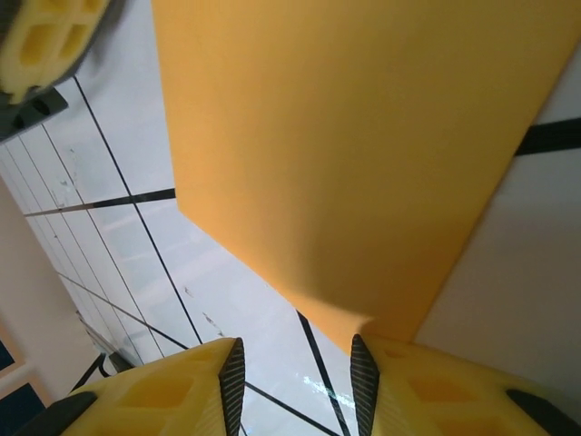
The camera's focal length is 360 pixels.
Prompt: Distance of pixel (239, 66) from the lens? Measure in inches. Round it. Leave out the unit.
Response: 3

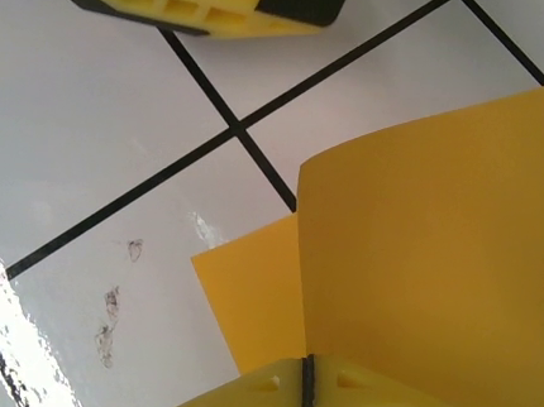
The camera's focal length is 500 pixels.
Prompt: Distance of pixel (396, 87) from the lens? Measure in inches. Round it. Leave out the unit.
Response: 7

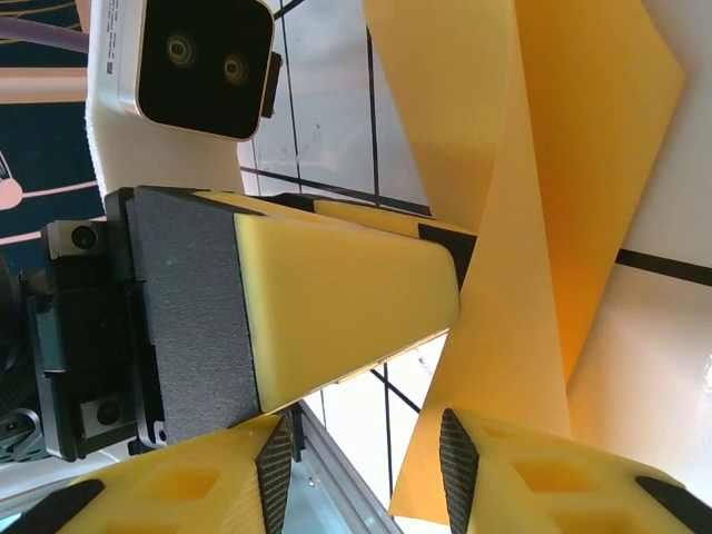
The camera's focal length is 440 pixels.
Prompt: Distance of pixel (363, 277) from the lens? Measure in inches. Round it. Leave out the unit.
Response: 3

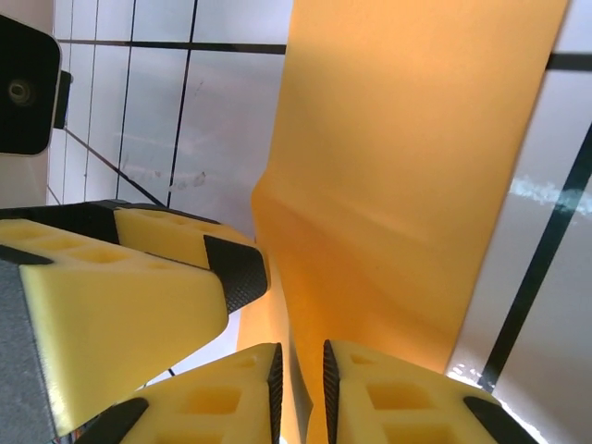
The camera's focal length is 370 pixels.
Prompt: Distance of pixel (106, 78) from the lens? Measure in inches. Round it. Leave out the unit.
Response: 13

